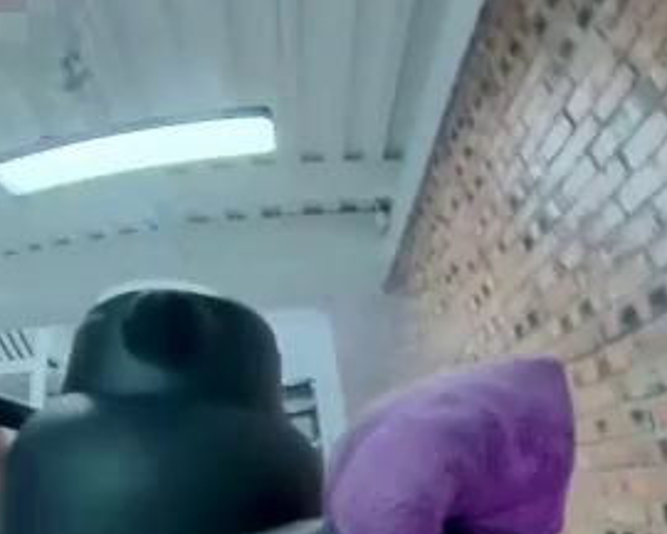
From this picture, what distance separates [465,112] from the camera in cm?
119.4

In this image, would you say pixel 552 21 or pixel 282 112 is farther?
pixel 282 112

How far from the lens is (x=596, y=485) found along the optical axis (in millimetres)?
590

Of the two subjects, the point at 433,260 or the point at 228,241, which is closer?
the point at 433,260

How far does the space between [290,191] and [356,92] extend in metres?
0.67

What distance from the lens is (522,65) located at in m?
0.84

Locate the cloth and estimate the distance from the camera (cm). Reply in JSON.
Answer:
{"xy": [398, 505], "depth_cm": 8.0}

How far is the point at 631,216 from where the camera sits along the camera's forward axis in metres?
0.54

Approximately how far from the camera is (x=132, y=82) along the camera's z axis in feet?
5.21

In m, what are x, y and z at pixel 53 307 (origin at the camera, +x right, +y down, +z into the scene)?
(-1.956, 0.219, 2.327)

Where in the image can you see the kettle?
(161,431)

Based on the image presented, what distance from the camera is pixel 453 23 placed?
1.21m

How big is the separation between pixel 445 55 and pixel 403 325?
1440 mm

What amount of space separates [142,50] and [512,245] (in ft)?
5.44

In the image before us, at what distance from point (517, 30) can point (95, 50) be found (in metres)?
1.62

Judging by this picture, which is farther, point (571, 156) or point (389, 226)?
point (389, 226)

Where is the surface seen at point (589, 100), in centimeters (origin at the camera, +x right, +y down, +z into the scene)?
(49.5, -35.6, 62.3)

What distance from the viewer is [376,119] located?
6.473 feet

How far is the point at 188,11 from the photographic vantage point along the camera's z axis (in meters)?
1.36
